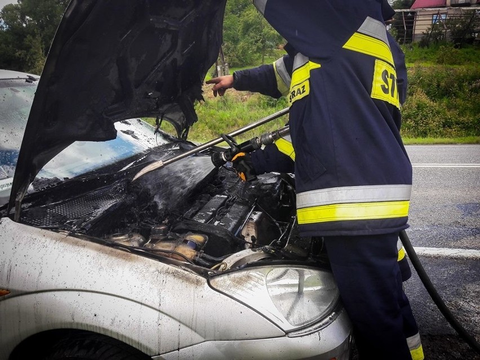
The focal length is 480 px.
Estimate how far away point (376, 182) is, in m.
1.77
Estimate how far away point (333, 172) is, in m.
1.79
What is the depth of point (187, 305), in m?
1.65
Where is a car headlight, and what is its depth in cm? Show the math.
Position in the image: (283, 292)
Edges: (209, 282), (337, 300)
Apparent size = √((337 - 209)² + (300 - 282)²) = 129 px
True size ≈ 46.0 cm
Depth = focal length · true size / apparent size = 480 · 46.0 / 129 = 171.2 cm
